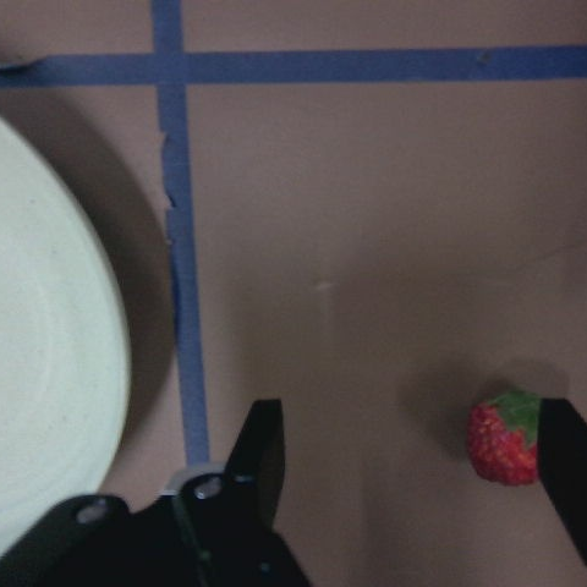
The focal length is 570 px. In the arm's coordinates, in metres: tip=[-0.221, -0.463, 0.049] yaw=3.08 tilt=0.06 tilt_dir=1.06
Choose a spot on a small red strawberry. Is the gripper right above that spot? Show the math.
Small red strawberry: at (502, 422)
Where the gripper would land: (407, 359)
Offset right in the picture ≈ 0.030 m
Offset up in the picture ≈ -0.012 m
Picture right, in the arm's axes = (cos(yaw), sin(yaw)) = (cos(3.08), sin(3.08)) = (-0.998, 0.062)
Picture up, in the arm's axes = (-sin(yaw), cos(yaw)) = (-0.062, -0.998)
Move = offset right × picture right + offset up × picture up = 0.030 × (-0.998, 0.062) + (-0.012) × (-0.062, -0.998) = (-0.029, 0.014) m
Goal = tip + move = (-0.221, -0.463) + (-0.029, 0.014) = (-0.250, -0.449) m
Length of the move = √((-0.029)² + 0.014²) = 0.032 m
Lined up (within 0.02 m)? 0.032 ≥ 0.02, so no
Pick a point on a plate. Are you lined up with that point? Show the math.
Plate: at (48, 335)
Where the gripper would land: (407, 359)
Offset right in the picture ≈ -0.129 m
Offset up in the picture ≈ 0.013 m
Picture right, in the arm's axes = (cos(yaw), sin(yaw)) = (cos(3.08), sin(3.08)) = (-0.998, 0.062)
Picture up, in the arm's axes = (-sin(yaw), cos(yaw)) = (-0.062, -0.998)
Move = offset right × picture right + offset up × picture up = -0.129 × (-0.998, 0.062) + 0.013 × (-0.062, -0.998) = (0.128, -0.021) m
Goal = tip + move = (-0.221, -0.463) + (0.128, -0.021) = (-0.093, -0.484) m
Length of the move = √(0.128² + (-0.021)²) = 0.130 m
Lined up (within 0.02 m)? 0.130 ≥ 0.02, so no
